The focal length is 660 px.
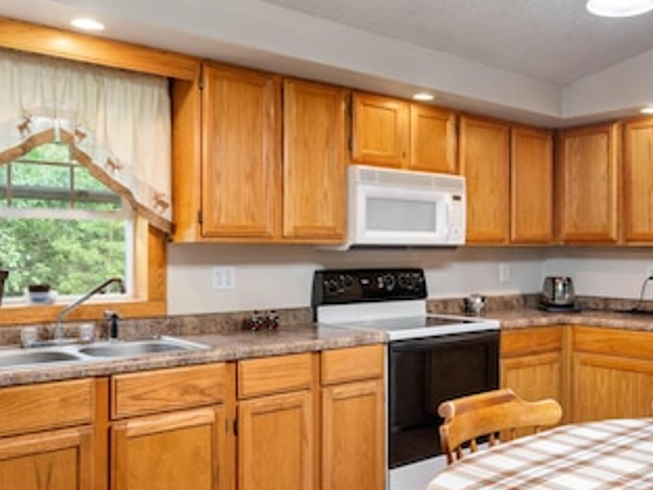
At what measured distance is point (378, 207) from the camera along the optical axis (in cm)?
345

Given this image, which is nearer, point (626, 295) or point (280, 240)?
point (280, 240)

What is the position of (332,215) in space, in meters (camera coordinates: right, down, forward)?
(0.04, -0.15, 3.34)

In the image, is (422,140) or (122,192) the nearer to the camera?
(122,192)

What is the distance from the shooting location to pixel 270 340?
2.96m

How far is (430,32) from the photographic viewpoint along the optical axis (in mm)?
3280

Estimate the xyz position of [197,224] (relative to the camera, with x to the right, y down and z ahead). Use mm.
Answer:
(-550, -91, 2980)

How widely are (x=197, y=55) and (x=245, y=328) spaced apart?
131 cm

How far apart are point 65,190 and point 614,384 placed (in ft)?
10.0

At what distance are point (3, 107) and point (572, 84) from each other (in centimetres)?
314

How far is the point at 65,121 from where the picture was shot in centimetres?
290

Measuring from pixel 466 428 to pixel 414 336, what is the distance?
1347 mm

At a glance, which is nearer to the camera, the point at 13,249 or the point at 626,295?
the point at 13,249

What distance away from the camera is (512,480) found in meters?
1.45

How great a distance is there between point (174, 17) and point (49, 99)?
0.64m

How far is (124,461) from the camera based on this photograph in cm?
247

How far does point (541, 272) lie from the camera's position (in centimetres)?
474

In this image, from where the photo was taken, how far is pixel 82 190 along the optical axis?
10.2 ft

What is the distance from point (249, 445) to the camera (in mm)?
2748

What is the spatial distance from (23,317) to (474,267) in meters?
2.68

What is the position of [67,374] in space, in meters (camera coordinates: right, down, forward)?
(-0.86, 0.44, 2.35)
